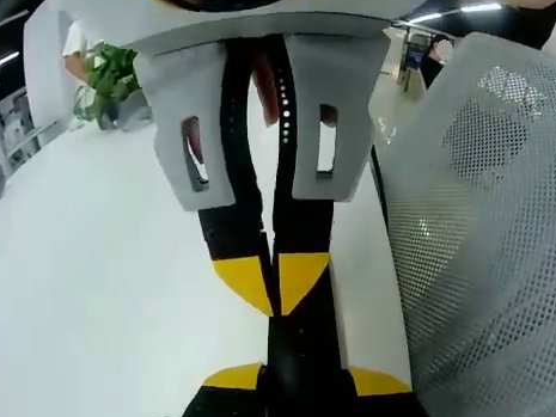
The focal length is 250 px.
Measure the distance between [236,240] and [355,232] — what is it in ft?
0.416

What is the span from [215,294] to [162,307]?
40 mm

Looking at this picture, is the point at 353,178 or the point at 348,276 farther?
the point at 348,276

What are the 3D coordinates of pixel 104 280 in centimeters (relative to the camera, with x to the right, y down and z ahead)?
(-14.6, 5.2, 16.6)

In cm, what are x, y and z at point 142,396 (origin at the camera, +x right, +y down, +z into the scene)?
(-8.2, 10.0, 9.8)

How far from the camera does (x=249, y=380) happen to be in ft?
0.250

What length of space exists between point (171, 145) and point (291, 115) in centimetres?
4.2

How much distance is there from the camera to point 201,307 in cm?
14.7

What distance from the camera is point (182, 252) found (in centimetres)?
18.7

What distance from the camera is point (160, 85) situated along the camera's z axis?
0.233 feet

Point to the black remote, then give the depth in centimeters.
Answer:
(304, 345), 11.1 centimeters

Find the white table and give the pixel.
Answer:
[67,327]

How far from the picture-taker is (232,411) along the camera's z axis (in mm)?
57

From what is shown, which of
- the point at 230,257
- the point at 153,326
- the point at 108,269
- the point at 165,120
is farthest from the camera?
the point at 108,269

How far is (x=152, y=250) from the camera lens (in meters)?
0.190

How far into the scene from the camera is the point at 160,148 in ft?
0.267

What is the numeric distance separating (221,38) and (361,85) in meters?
0.047

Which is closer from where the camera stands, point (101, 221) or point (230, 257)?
point (230, 257)

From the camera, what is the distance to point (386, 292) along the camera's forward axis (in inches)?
5.81
